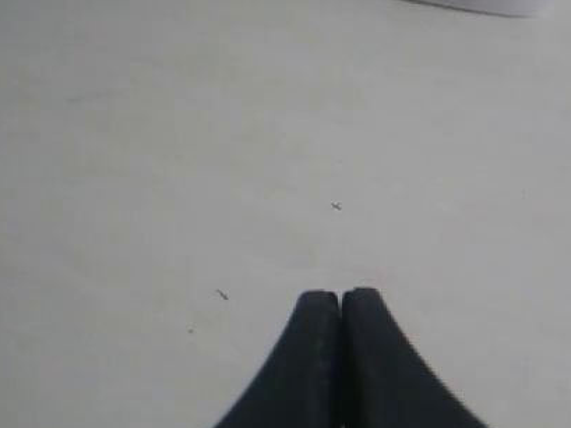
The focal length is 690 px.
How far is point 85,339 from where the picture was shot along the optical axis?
1.621 feet

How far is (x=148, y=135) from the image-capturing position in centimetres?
61.9

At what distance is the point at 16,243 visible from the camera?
0.569 metres

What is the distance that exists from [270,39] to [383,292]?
1.047 ft

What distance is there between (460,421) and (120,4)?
771mm

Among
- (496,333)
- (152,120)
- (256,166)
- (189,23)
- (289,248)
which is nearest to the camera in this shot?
(496,333)

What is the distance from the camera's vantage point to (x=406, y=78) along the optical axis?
0.590 metres

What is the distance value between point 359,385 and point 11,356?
1.508ft

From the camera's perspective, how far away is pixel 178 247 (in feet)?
1.731

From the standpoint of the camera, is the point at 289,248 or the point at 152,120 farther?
the point at 152,120

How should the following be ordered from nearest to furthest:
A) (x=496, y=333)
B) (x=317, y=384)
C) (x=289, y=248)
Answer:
(x=317, y=384) → (x=496, y=333) → (x=289, y=248)

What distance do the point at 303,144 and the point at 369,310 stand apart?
46.5cm

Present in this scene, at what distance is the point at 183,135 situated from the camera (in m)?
0.609

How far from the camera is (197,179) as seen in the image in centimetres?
56.9

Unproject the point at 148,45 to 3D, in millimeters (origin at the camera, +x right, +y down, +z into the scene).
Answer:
(-142, -175, 712)

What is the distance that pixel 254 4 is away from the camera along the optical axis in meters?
0.718

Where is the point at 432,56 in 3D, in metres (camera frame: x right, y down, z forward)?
(0.131, -0.141, 0.601)

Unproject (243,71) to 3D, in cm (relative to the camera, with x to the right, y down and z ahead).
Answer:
(-4.0, -13.5, 64.8)

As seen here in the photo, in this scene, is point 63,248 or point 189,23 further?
point 189,23

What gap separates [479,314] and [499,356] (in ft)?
0.098

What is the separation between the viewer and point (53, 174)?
2.010ft

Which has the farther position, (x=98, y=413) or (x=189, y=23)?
(x=189, y=23)

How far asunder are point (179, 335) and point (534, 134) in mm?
300
